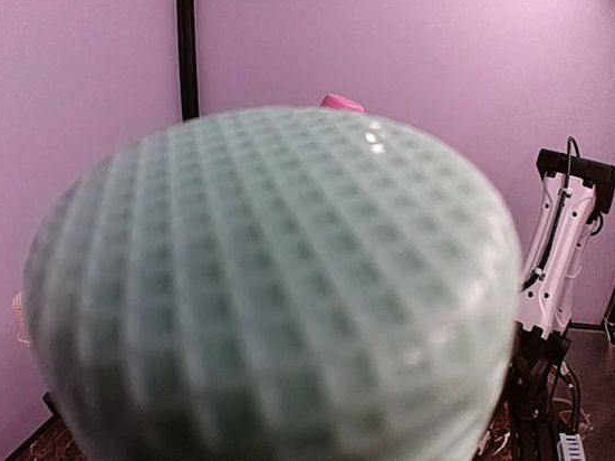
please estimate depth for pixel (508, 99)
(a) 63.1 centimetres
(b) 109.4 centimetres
(a) 63.1 centimetres
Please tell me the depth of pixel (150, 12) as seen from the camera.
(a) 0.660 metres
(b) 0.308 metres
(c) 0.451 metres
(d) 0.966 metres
(a) 0.660 metres
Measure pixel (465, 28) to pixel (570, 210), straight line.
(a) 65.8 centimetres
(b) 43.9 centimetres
(b) 43.9 centimetres
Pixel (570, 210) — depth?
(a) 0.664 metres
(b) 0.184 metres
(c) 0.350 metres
(c) 0.350 metres
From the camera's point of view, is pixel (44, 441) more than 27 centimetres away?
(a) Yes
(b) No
(a) Yes
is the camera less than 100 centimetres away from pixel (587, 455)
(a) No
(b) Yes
(b) Yes
